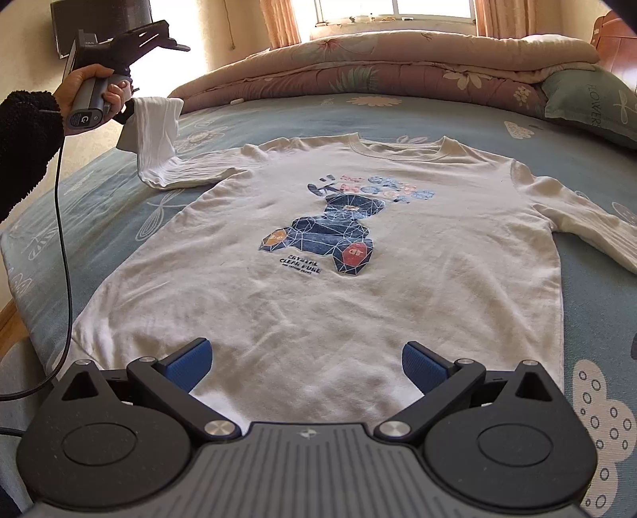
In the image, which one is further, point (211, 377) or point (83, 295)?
point (83, 295)

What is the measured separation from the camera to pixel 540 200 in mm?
263

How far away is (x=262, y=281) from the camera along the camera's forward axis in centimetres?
23.7

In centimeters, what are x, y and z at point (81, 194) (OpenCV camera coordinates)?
(-60.0, -21.0, 59.6)

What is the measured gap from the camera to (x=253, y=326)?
0.671 ft

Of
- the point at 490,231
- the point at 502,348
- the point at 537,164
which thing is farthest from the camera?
the point at 537,164

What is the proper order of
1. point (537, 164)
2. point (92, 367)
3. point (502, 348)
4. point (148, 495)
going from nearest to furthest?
1. point (148, 495)
2. point (92, 367)
3. point (502, 348)
4. point (537, 164)

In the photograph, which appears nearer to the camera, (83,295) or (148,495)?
(148,495)

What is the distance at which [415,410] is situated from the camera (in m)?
0.062

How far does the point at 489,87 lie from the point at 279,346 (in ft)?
2.972

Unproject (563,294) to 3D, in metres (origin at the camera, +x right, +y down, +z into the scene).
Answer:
(0.207, 0.017, 0.174)

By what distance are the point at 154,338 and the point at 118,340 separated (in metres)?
0.044

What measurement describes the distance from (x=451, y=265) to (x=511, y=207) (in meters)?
0.125

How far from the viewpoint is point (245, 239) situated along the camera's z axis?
0.293 m

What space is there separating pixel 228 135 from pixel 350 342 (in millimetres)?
621

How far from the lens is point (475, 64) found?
61.5 centimetres

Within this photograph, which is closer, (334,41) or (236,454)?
(236,454)

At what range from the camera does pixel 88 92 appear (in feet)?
0.709

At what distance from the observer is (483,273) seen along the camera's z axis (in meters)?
0.204

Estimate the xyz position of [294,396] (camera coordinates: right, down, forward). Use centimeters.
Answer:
(-0.8, 7.2, 16.3)

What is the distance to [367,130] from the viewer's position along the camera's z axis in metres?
0.511

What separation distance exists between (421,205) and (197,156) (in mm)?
430

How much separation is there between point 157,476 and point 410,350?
11.0 centimetres
